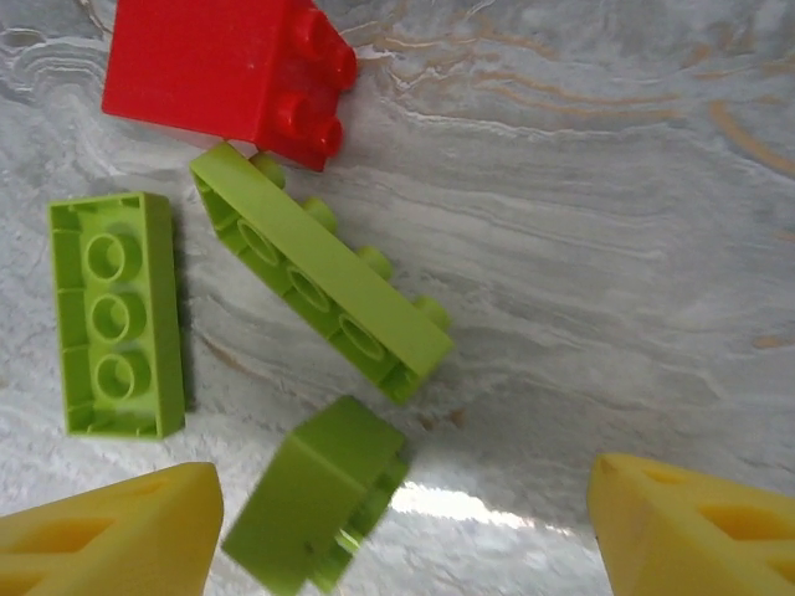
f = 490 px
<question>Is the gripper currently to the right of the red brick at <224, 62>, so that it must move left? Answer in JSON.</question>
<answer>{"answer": true}</answer>
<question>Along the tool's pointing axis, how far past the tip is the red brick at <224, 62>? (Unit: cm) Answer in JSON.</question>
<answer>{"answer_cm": 3.4}</answer>
